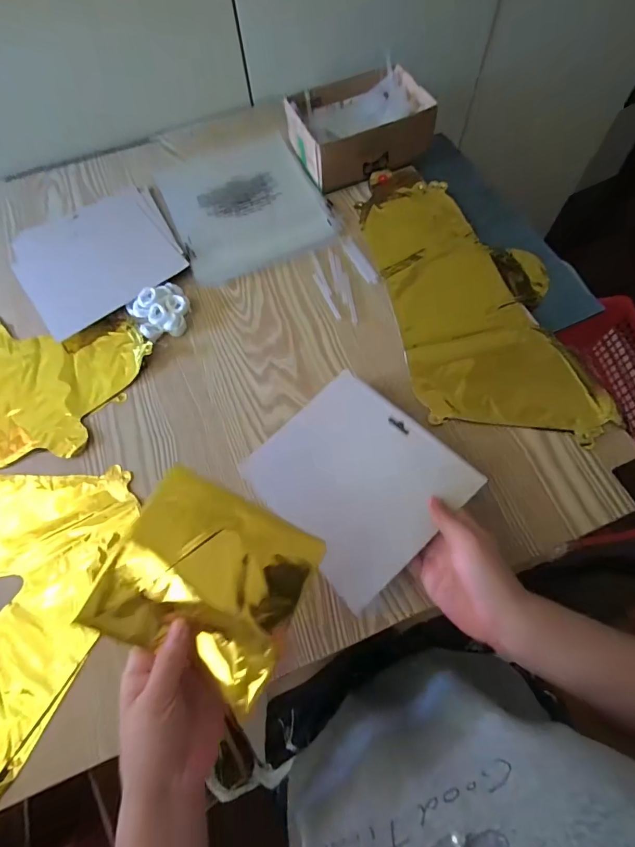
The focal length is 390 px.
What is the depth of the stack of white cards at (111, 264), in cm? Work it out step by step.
Edge pixels: (26, 296), (163, 217)
Real size: about 21.6 cm
Size in pixels = sqrt((163 - 26)^2 + (296 - 217)^2) = 158 px
Depth = focal length * real size / size in pixels = 390 * 21.6 / 158 = 53.3 cm
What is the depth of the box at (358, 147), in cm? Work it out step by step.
Edge pixels: (293, 149), (436, 102)
Real size: about 22.1 cm
Size in pixels = sqrt((436 - 293)^2 + (149 - 102)^2) = 151 px
Depth = focal length * real size / size in pixels = 390 * 22.1 / 151 = 57.1 cm
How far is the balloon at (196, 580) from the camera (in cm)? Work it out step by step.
Edge pixels: (103, 568), (274, 663)
Real size: about 14.6 cm
Size in pixels = sqrt((274 - 103)^2 + (663 - 568)^2) = 196 px
Depth = focal length * real size / size in pixels = 390 * 14.6 / 196 = 29.1 cm
